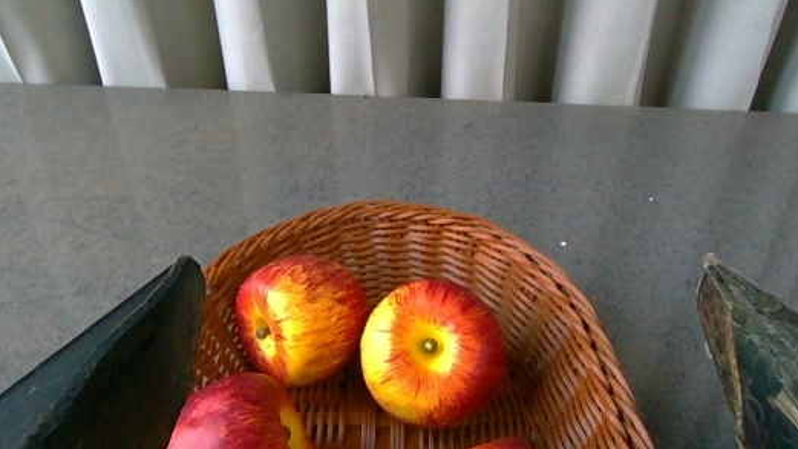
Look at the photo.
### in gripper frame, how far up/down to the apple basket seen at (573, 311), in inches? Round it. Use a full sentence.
For the arm to point straight at the apple basket seen at (573, 311), its up/down shift in the gripper frame is 6 in down.

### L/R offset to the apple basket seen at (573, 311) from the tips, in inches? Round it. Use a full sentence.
For the fingers to line up with the apple basket seen at (573, 311), the hand should shift 3 in to the right.

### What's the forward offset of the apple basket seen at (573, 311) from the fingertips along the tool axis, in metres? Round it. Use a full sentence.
Projected onto the approach axis, the distance from the fingertips to the apple basket seen at (573, 311) comes to 0.16 m.

